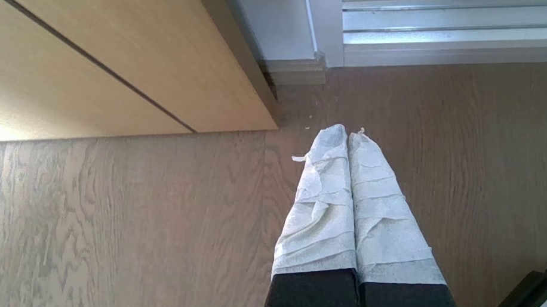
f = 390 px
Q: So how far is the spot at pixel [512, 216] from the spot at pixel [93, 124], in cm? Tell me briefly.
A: ~72.8 cm
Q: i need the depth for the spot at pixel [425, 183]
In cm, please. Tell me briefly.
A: It's about 65.5 cm away.
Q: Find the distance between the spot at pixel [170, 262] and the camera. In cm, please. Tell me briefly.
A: Somewhere near 69.7 cm.
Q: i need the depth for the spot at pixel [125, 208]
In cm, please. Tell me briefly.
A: 73.4 cm.
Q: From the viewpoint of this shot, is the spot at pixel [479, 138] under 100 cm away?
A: yes
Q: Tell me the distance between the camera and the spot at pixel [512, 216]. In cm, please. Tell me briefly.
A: Close to 61.8 cm.
